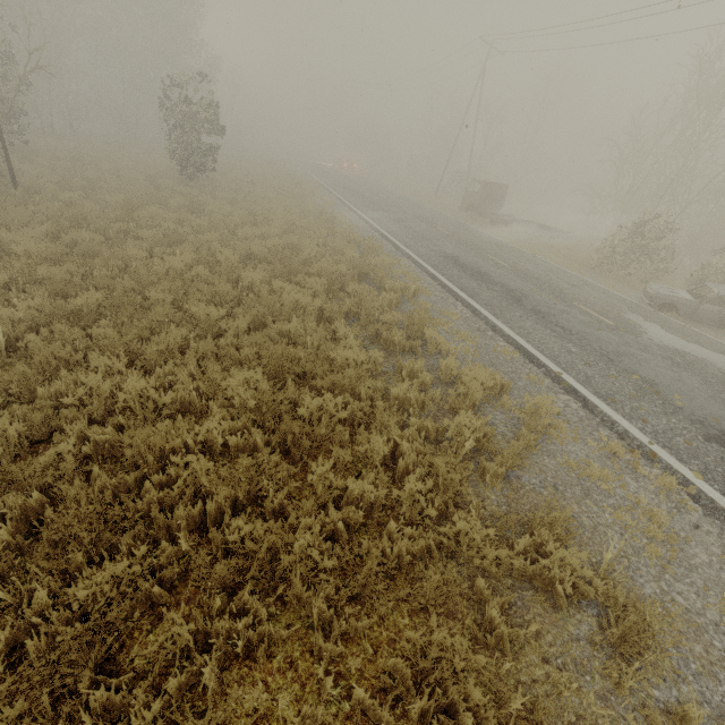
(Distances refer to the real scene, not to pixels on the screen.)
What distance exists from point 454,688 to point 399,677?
18.1 inches

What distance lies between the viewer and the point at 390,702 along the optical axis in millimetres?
2566

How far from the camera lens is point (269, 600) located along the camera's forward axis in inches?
122

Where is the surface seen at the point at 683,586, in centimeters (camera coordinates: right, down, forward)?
(341, 238, 385)

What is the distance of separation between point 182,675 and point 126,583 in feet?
2.89

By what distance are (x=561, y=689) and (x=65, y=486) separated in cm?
472

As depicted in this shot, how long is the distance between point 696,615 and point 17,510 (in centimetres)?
665

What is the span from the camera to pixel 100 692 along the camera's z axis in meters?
2.40

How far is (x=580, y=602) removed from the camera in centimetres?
354

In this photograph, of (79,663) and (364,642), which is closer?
(79,663)

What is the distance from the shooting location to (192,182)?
59.8 ft

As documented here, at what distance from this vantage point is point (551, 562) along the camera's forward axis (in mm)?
3662

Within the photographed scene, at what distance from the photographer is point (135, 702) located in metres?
2.30

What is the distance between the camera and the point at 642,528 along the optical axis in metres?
4.43

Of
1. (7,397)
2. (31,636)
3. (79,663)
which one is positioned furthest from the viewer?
(7,397)

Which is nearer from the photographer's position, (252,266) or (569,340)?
(569,340)

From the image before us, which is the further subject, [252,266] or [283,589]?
[252,266]

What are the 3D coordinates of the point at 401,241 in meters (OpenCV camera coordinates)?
(1.64, -5.06, 15.22)

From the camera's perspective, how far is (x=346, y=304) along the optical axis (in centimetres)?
830

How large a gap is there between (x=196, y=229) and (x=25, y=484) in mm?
10739

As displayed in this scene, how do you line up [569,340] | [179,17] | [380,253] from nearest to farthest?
[569,340], [380,253], [179,17]

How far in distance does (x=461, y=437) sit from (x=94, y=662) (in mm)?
4184

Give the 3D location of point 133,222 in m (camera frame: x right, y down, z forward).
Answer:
(-7.37, -4.50, 11.65)
